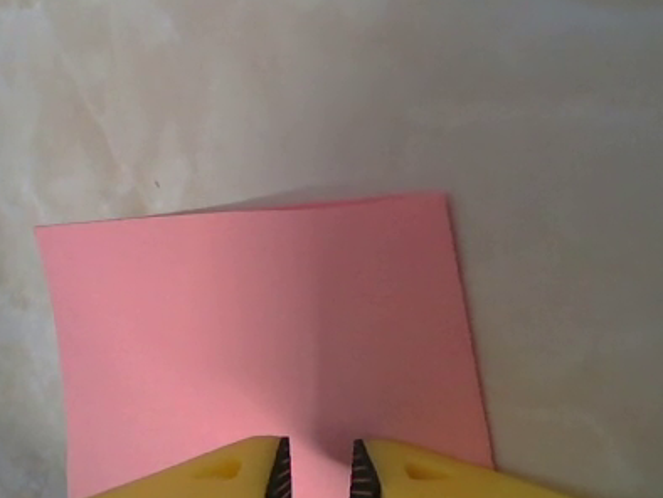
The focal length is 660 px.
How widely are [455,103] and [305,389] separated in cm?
4.8

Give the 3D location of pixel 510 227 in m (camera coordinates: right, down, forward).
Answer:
(0.019, -0.002, 0.071)

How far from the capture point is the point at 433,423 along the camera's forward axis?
0.084 m

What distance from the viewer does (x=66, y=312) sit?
5.42 inches

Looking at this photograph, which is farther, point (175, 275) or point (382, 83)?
point (175, 275)

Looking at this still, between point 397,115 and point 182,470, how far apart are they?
49 millimetres

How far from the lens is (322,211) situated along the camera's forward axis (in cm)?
8.6

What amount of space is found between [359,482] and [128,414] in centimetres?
6.3

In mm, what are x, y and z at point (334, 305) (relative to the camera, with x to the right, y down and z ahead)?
(0, 8, 90)

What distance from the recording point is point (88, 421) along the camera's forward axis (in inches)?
5.70

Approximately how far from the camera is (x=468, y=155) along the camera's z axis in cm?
7.1

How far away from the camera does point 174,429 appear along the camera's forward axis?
12.3 cm

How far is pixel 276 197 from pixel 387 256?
0.061ft

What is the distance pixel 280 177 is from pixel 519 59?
0.037 metres

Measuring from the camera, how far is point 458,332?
7.8 centimetres

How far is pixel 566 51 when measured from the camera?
62 millimetres

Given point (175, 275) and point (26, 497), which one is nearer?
point (175, 275)

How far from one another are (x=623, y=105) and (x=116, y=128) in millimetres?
80

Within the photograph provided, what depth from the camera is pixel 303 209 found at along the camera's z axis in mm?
88

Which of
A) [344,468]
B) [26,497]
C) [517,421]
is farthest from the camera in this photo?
[26,497]

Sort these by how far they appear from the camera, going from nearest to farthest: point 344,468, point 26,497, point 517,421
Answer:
1. point 517,421
2. point 344,468
3. point 26,497

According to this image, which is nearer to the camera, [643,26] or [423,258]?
[643,26]

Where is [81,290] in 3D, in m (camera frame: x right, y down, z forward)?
(-0.050, 0.008, 0.131)
